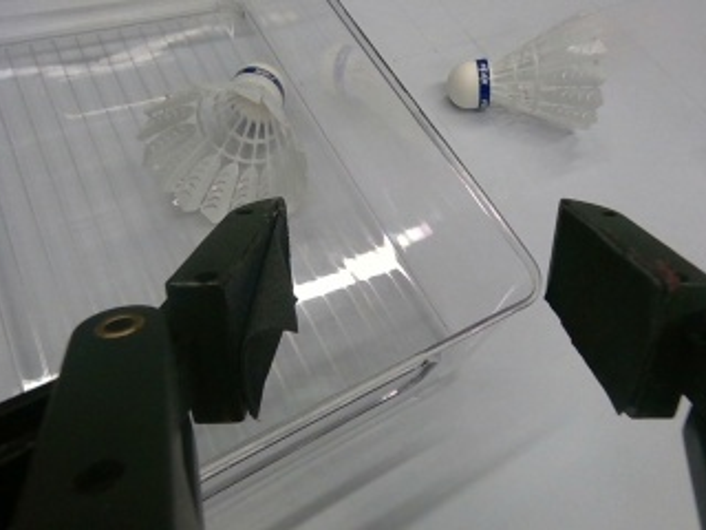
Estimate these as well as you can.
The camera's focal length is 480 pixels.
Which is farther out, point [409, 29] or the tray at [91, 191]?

point [409, 29]

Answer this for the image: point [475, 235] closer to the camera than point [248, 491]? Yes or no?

no

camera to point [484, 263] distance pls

~0.225m

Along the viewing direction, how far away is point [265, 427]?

~0.183m

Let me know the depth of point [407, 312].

~0.209m

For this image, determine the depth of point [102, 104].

~0.247m

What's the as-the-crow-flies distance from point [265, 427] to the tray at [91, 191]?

~0.132m

